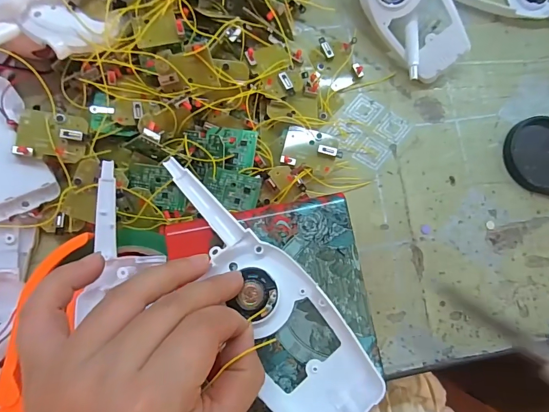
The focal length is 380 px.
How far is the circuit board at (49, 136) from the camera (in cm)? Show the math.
Endpoints: (16, 133), (86, 143)
Real span ≈ 4.9 cm
Apparent span = √((86 - 16)² + (143 - 133)²) = 71 px
Depth = focal length × real span / apparent span = 380 × 4.9 / 71 = 26.2 cm
